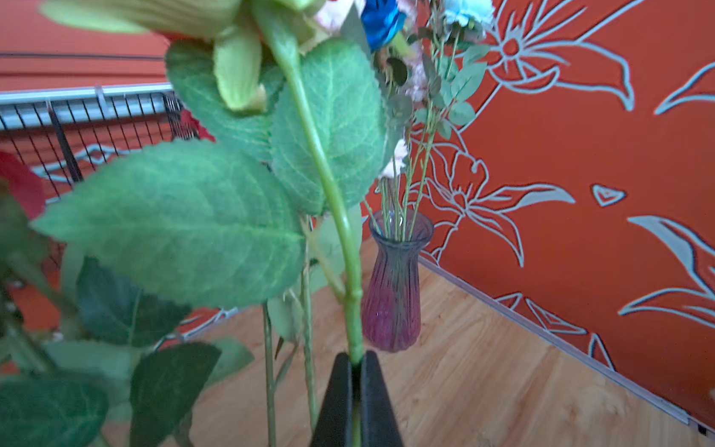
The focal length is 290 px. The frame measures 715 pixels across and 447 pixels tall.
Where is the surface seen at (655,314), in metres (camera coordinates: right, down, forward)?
(0.486, 0.138, 0.482)

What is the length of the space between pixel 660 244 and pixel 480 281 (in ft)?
1.066

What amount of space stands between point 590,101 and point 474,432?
49.6cm

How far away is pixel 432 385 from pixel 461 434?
6.8 centimetres

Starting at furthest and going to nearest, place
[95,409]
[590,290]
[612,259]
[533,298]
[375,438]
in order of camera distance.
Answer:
[533,298]
[590,290]
[612,259]
[95,409]
[375,438]

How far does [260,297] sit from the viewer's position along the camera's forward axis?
0.240 ft

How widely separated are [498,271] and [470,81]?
0.431 metres

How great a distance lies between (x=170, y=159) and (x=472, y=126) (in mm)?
628

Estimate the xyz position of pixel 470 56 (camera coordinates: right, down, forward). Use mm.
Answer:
(158, -218, 387)

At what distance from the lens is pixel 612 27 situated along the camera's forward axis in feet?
1.301

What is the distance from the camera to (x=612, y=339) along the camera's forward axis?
21.29 inches

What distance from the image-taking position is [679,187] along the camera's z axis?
16.10 inches

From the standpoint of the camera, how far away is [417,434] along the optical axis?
16.42 inches

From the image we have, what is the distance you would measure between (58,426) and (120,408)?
1.7cm

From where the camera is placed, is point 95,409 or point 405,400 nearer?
point 95,409

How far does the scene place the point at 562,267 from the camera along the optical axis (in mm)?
559

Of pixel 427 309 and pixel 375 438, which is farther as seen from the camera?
pixel 427 309

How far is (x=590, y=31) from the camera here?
41.5 cm

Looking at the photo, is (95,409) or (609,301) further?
(609,301)

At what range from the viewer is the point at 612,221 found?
47.8cm

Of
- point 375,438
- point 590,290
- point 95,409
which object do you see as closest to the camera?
point 375,438

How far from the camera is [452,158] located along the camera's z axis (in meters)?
0.651

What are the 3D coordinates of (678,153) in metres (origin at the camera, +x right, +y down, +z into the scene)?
(0.447, -0.091, 0.397)
